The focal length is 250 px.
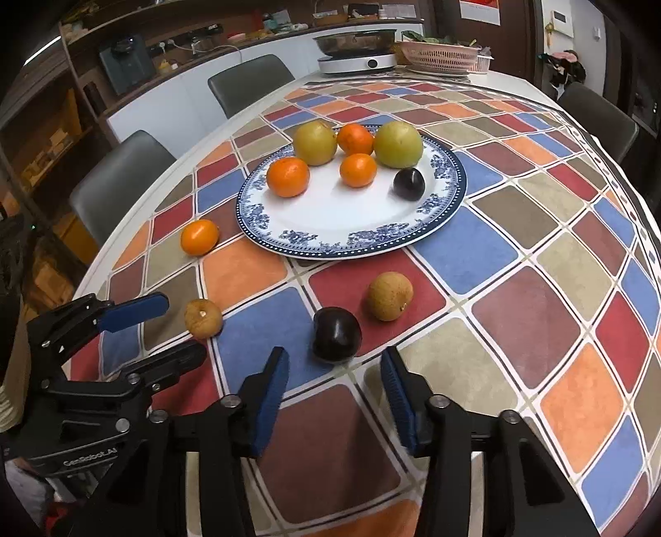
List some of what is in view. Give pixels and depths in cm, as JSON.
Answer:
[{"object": "loose dark plum", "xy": [337, 334], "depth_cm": 12.5}, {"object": "blue-rimmed plate", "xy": [351, 248], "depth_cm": 16.6}]

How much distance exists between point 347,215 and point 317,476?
182 millimetres

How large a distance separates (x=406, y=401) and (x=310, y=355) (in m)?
0.076

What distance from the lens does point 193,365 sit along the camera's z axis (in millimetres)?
124

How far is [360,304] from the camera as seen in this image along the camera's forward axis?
157mm

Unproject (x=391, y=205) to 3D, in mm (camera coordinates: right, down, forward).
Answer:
(46, -64, 197)

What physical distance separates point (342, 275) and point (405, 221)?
60 mm

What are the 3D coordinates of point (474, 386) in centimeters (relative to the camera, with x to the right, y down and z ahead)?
(7.6, 5.5, 11.5)

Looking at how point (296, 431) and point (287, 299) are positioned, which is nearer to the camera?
point (296, 431)

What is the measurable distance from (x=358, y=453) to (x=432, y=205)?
17.4cm

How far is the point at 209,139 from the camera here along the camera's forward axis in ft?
1.412

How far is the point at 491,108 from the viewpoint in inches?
12.53

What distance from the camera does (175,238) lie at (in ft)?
0.797

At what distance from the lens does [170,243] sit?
0.793ft

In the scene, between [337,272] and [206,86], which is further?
[206,86]

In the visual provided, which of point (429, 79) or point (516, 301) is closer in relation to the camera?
point (516, 301)

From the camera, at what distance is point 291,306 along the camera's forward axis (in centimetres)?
16.6

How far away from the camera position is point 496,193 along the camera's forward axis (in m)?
0.191
